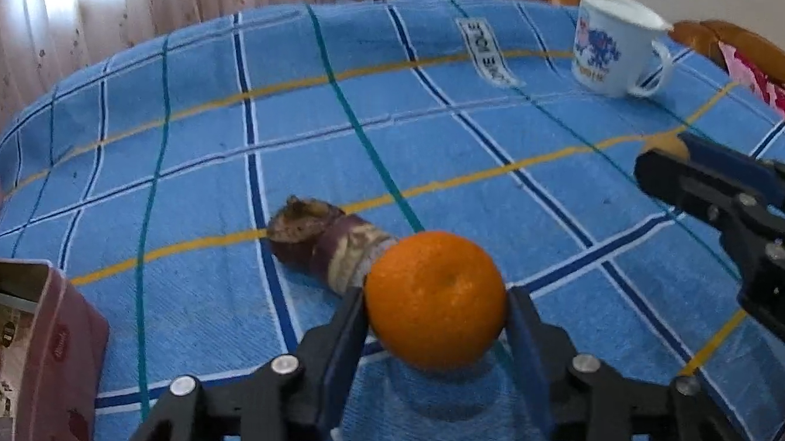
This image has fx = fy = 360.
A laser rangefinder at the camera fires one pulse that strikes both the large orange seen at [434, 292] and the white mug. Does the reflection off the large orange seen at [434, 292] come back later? no
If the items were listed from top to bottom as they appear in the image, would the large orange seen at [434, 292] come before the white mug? no
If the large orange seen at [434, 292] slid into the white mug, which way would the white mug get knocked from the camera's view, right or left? right
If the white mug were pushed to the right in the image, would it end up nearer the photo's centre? no
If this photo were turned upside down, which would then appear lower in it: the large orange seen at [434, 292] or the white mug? the white mug
